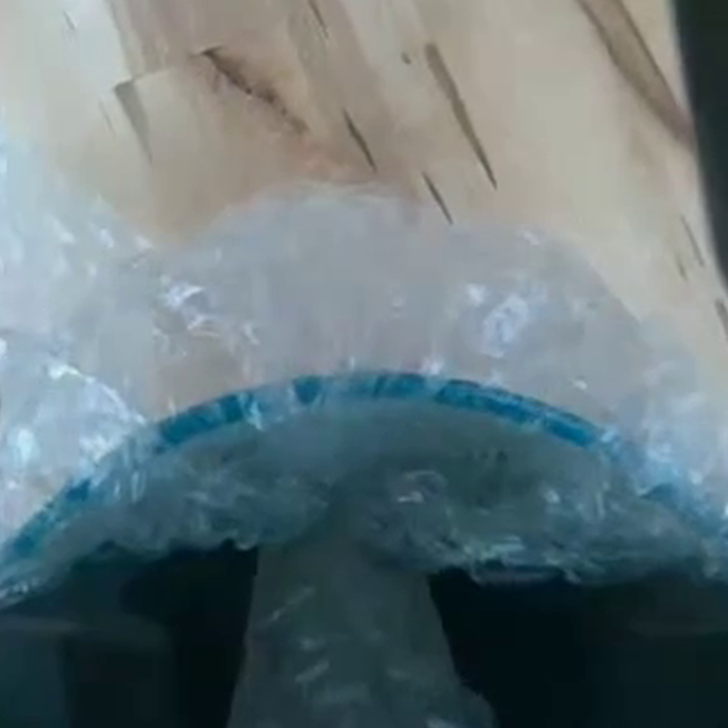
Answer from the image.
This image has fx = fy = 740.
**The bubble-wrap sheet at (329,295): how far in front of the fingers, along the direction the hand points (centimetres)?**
About 4.9 cm

